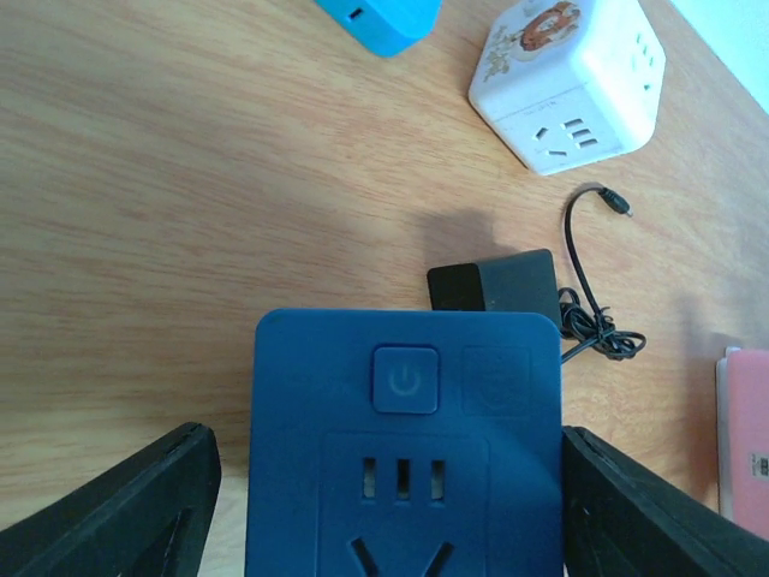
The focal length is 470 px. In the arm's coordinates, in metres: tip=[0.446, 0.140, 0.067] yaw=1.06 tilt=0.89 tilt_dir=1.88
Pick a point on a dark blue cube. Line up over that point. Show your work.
Dark blue cube: at (403, 457)
Where the gripper would land: (383, 451)
Gap right in the picture ≈ -0.007 m (as if seen from straight overhead; perspective puts the point's pixel right of the landing spot)
Gap up in the picture ≈ 0.003 m
Picture right, in the arm's axes = (cos(yaw), sin(yaw)) = (cos(1.06), sin(1.06)) = (0.489, 0.872)
Picture up, in the arm's axes = (-sin(yaw), cos(yaw)) = (-0.872, 0.489)
Move = gap right · picture right + gap up · picture up = -0.007 · (0.489, 0.872) + 0.003 · (-0.872, 0.489) = (-0.006, -0.005) m
New position = tip + move = (0.446, 0.140) + (-0.006, -0.005) = (0.440, 0.135) m
Length of the move = √((-0.006)² + (-0.005)²) = 0.008 m
Lined up before moving (within 0.02 m)? 0.008 < 0.02, so yes
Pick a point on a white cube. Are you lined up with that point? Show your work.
White cube: at (571, 78)
Where the gripper would land: (383, 451)
Gap right in the picture ≈ 0.090 m
Gap up in the picture ≈ 0.120 m
Picture right, in the arm's axes = (cos(yaw), sin(yaw)) = (cos(1.06), sin(1.06)) = (0.489, 0.872)
Picture up, in the arm's axes = (-sin(yaw), cos(yaw)) = (-0.872, 0.489)
Move = gap right · picture right + gap up · picture up = 0.090 · (0.489, 0.872) + 0.120 · (-0.872, 0.489) = (-0.061, 0.137) m
New position = tip + move = (0.446, 0.140) + (-0.061, 0.137) = (0.385, 0.277) m
Length of the move = √((-0.061)² + 0.137²) = 0.150 m
Lined up (within 0.02 m)? 0.150 ≥ 0.02, so no
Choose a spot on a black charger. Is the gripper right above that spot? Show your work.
Black charger: at (495, 285)
Where the gripper would land: (383, 451)
Gap right in the picture ≈ 0.072 m
Gap up in the picture ≈ 0.045 m
Picture right, in the arm's axes = (cos(yaw), sin(yaw)) = (cos(1.06), sin(1.06)) = (0.489, 0.872)
Picture up, in the arm's axes = (-sin(yaw), cos(yaw)) = (-0.872, 0.489)
Move = gap right · picture right + gap up · picture up = 0.072 · (0.489, 0.872) + 0.045 · (-0.872, 0.489) = (-0.004, 0.085) m
New position = tip + move = (0.446, 0.140) + (-0.004, 0.085) = (0.442, 0.225) m
Length of the move = √((-0.004)² + 0.085²) = 0.085 m
Lined up (within 0.02 m)? 0.085 ≥ 0.02, so no
